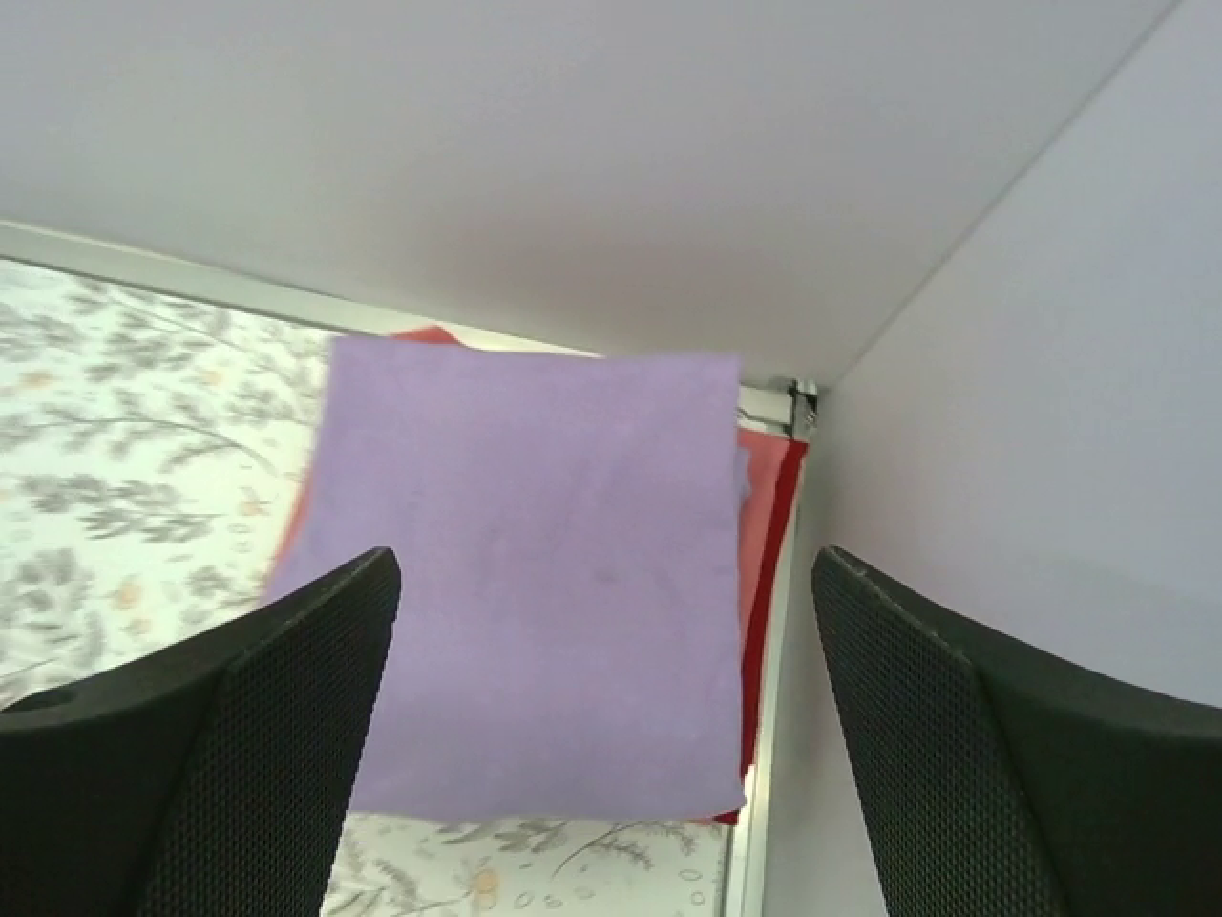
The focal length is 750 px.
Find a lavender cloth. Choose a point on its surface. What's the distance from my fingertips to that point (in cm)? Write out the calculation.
Where the fingertips would meet: pixel (604, 563), depth ≈ 14.9 cm
Lavender cloth: pixel (554, 497), depth ≈ 37.6 cm
Forward = object depth - fingertip depth = 37.6 - 14.9 = 22.7 cm
Right of the fingertips ≈ -2.7 cm
Down from the fingertips ≈ -0.4 cm
Total distance = √(forward² + right² + down²) = √(22.7² + (-2.7)² + (-0.4)²) = 22.9 cm
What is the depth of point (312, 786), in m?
0.11
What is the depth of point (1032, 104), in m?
0.28
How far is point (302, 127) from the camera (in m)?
0.35
